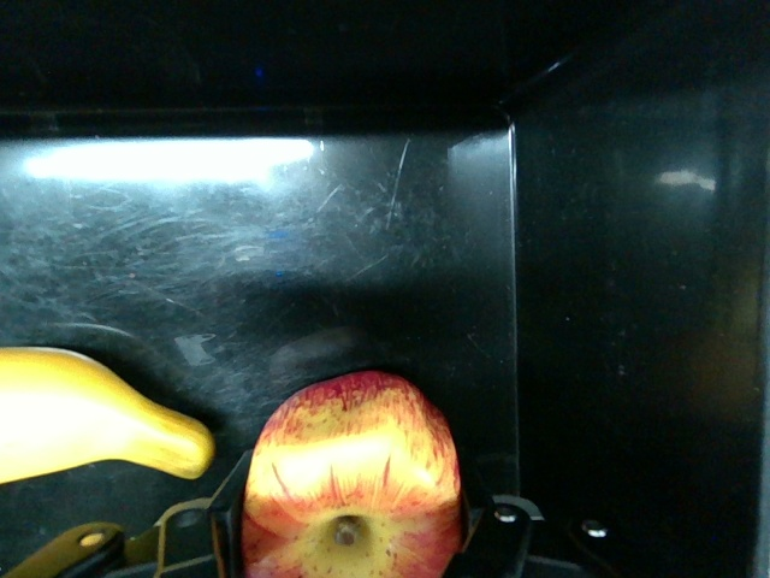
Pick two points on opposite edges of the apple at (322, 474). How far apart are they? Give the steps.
Physical size ≈ 5.7 cm
Opposite edges: (249, 474), (458, 474)
Size in pixels = 458 − 249 = 209 px
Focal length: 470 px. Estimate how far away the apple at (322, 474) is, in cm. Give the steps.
Depth = focal length × physical size ÷ size in pixels = 470 × 5.7 ÷ 209 = 12.8 cm
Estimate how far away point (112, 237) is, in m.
0.15
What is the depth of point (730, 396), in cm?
10.2
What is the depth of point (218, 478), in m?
0.17
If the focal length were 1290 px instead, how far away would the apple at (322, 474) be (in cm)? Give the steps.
Depth = focal length × physical size ÷ size in pixels = 1290 × 5.7 ÷ 209 = 35.2 cm
